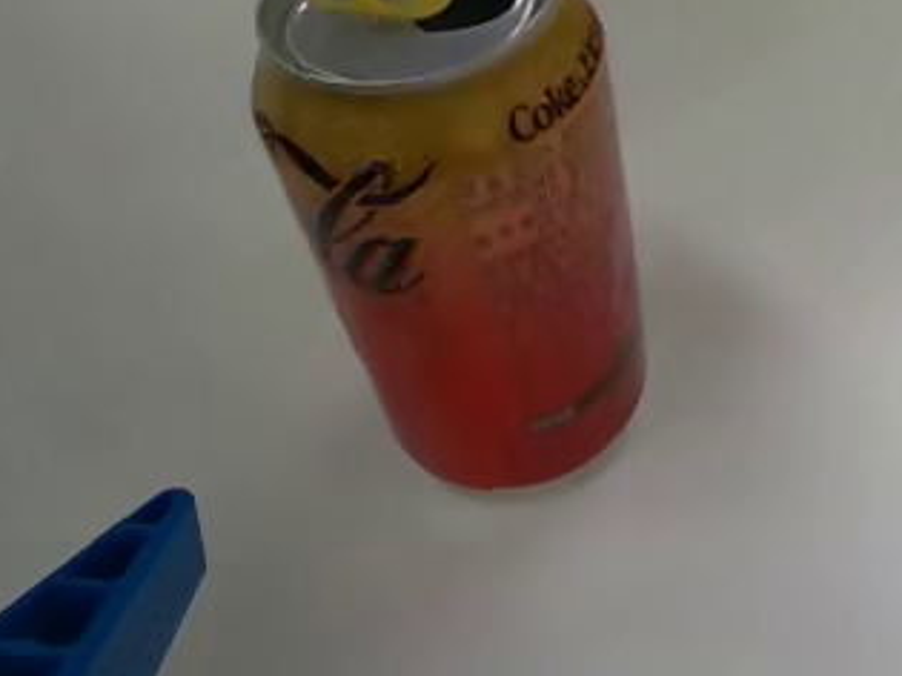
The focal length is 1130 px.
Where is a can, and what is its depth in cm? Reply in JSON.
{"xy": [451, 138], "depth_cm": 18.6}
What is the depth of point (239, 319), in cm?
31.0
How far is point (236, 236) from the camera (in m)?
0.334
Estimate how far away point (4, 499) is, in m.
0.272
